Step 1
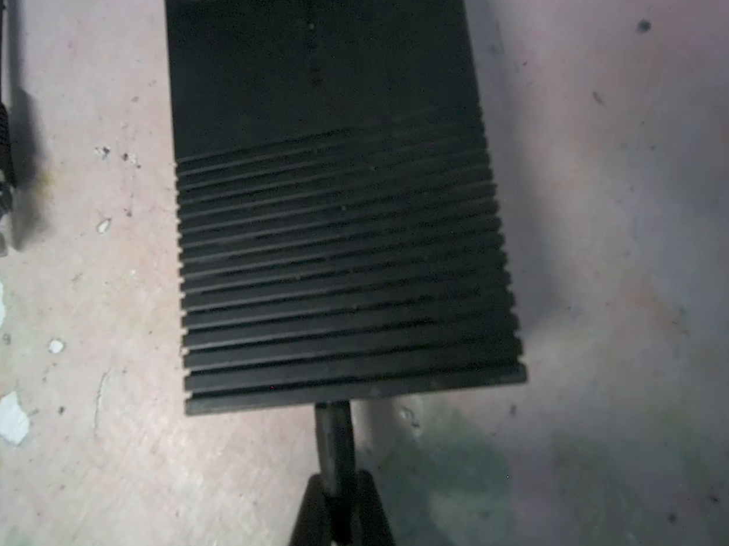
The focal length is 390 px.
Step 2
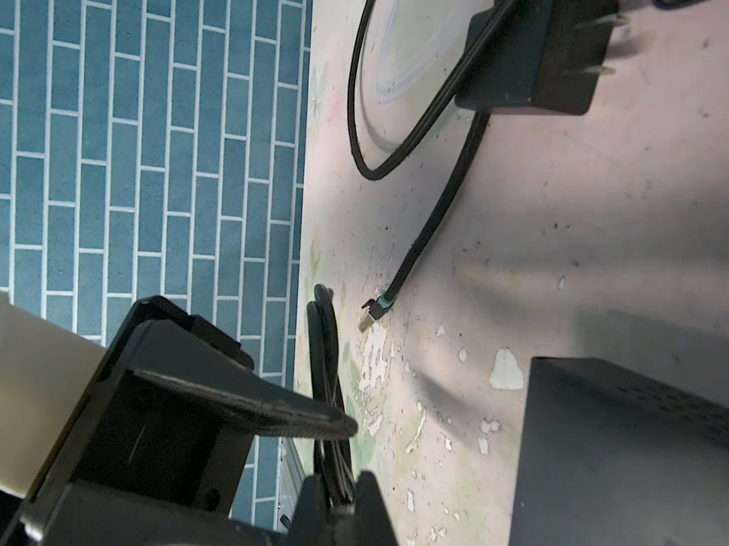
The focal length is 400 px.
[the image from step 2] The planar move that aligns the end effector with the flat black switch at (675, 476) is 2.9 inches to the right and 0.5 inches up.
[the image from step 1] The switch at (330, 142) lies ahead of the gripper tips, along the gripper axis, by 1.0 inches.
